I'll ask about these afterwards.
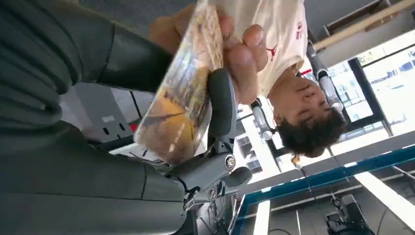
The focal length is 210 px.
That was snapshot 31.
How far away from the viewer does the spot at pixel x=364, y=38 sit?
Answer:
229 cm
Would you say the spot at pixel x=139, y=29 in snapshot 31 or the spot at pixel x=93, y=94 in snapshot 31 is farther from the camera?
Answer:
the spot at pixel x=139, y=29 in snapshot 31
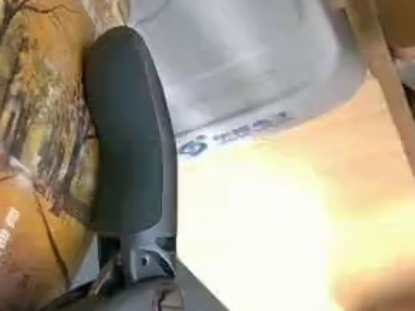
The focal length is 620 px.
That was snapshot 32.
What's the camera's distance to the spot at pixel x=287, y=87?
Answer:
17 cm
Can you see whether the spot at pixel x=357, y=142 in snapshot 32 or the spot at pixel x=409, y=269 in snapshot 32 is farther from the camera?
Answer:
the spot at pixel x=409, y=269 in snapshot 32
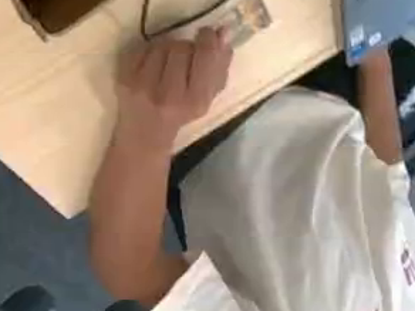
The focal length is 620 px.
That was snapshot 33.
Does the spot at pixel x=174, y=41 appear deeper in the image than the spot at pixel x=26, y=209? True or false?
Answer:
false
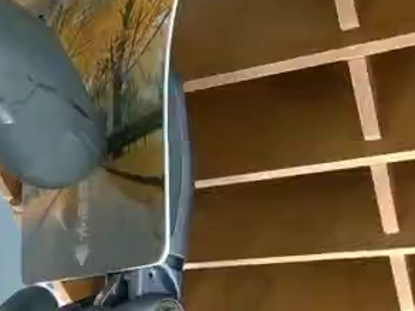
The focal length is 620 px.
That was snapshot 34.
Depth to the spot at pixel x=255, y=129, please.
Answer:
16 cm
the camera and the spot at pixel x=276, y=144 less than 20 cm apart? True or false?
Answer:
true
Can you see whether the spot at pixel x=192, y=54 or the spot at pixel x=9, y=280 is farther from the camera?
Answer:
the spot at pixel x=9, y=280
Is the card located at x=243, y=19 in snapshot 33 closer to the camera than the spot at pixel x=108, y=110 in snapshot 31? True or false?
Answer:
true
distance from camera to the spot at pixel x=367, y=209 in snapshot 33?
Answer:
91 cm
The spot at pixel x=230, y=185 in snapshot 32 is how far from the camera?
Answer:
25 cm
